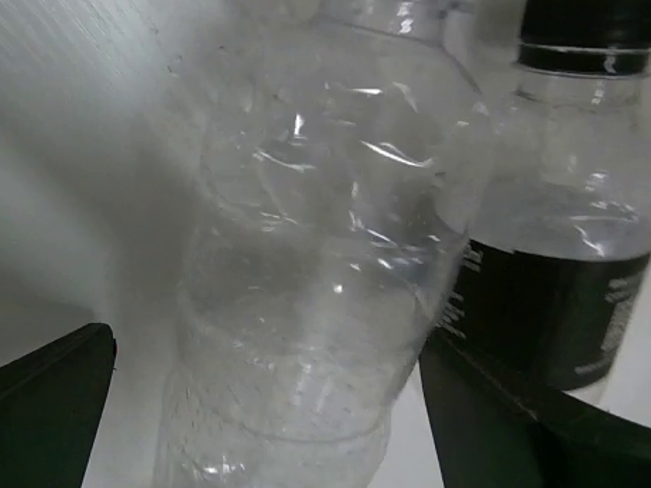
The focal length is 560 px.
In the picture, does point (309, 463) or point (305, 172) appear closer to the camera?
point (305, 172)

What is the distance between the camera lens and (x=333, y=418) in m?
0.161

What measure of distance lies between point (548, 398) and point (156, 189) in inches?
3.98

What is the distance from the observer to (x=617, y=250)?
5.74 inches

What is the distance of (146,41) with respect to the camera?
122mm

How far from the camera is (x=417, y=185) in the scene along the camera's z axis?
0.464 feet

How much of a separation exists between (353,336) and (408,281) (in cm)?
2.1

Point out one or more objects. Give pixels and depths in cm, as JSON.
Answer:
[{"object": "unlabelled bottle", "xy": [308, 312], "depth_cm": 14.9}, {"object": "black-capped bottle", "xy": [568, 255], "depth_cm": 14.3}]

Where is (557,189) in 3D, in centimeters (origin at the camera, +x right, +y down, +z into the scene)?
(6.0, -1.4, 14.9)

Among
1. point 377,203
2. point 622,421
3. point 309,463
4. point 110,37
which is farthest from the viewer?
point 309,463

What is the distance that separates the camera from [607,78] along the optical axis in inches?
5.65

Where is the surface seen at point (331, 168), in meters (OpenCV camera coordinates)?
(0.001, -0.018, 0.138)

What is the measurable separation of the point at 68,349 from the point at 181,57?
7.1cm

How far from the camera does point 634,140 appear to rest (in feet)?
0.501

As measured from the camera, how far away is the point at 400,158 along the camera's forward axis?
0.454ft

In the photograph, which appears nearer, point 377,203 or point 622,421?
point 622,421

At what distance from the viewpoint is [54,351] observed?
0.116 metres

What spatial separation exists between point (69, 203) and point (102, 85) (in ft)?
0.098
